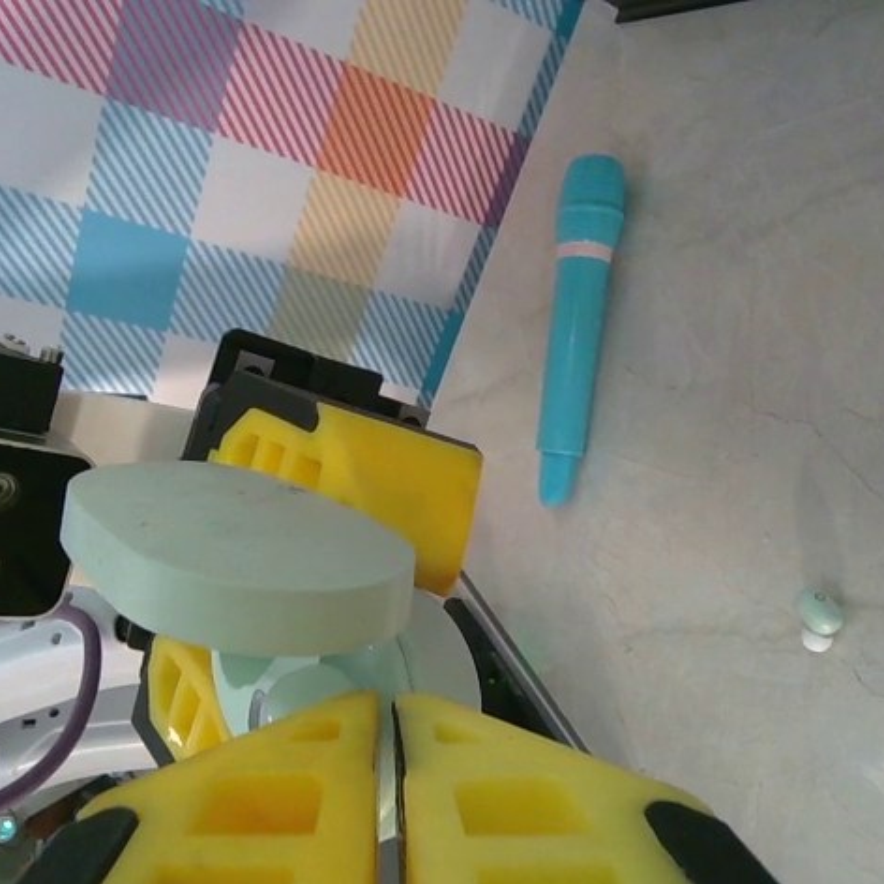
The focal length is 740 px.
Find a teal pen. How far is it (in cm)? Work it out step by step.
Location: (590, 220)
Endpoints: (565, 502), (595, 156)
Size in pixels = √((595 - 565)² + (502 - 156)²) = 347 px
Real size ≈ 23.1 cm
Depth = focal length · real size / size in pixels = 740 · 23.1 / 347 = 49.3 cm
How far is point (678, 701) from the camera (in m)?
0.398
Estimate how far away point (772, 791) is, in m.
0.342
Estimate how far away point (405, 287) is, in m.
0.713
